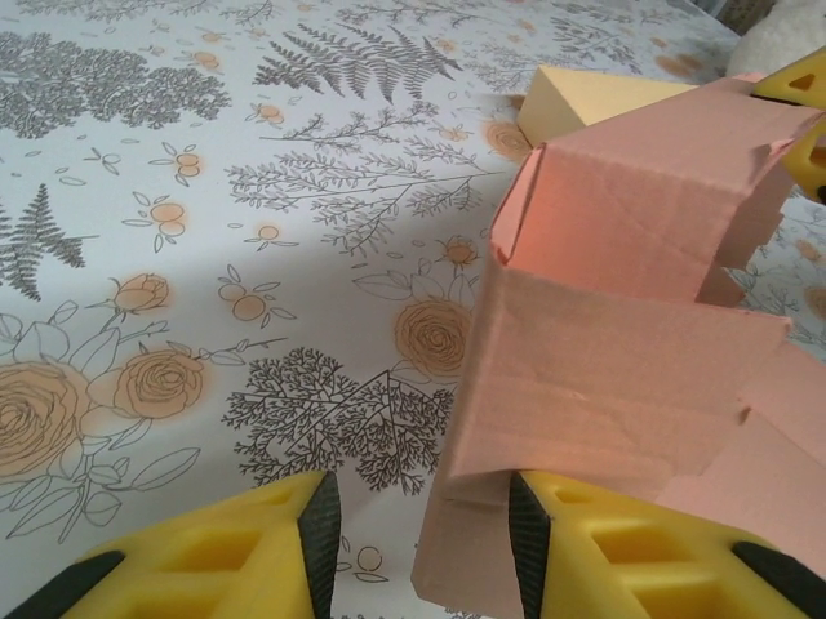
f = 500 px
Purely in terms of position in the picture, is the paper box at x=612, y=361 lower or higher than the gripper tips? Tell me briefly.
In the picture, the paper box at x=612, y=361 appears higher than the gripper tips.

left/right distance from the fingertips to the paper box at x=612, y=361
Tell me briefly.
Roughly 28 mm right.

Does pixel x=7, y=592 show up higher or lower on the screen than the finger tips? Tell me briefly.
In the frame, pixel x=7, y=592 appears lower than the finger tips.

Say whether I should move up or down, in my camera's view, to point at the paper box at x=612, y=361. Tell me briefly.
Up.

